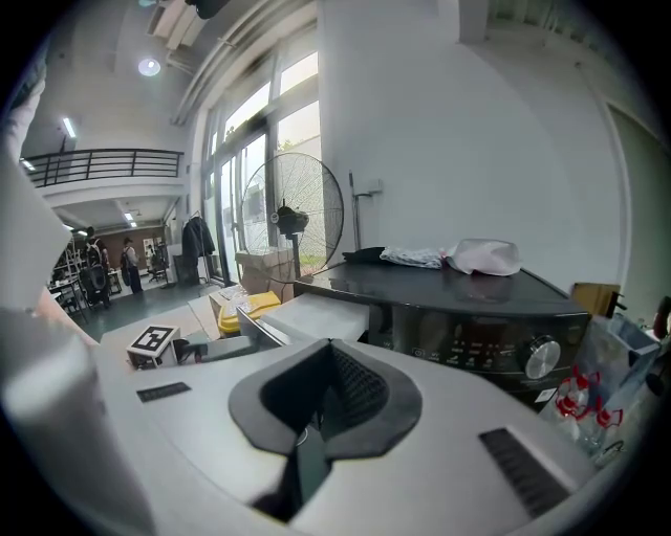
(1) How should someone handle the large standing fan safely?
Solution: Switch it off and keep fingers outside the cage
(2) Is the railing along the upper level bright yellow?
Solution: No, it's black
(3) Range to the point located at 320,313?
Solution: 292 millimetres
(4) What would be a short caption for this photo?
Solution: Gripper beside a black appliance in a workshop
